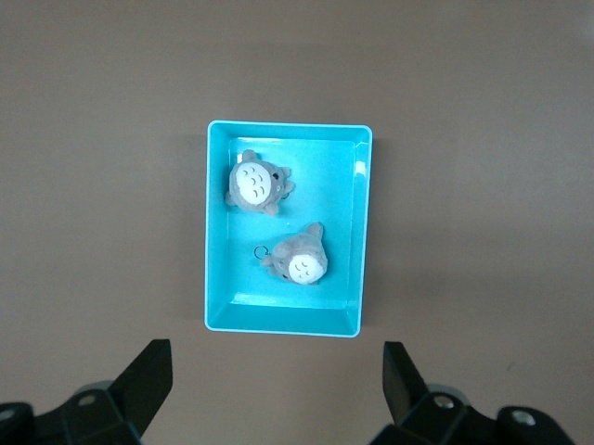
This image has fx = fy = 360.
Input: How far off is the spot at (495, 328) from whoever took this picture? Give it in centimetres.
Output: 65.2 cm
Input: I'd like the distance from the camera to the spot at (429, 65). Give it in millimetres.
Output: 607 mm
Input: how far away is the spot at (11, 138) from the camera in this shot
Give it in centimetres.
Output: 63.6 cm
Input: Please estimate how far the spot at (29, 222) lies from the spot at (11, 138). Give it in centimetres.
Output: 15.1 cm
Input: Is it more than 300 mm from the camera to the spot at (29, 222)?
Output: Yes
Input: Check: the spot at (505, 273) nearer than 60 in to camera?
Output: Yes
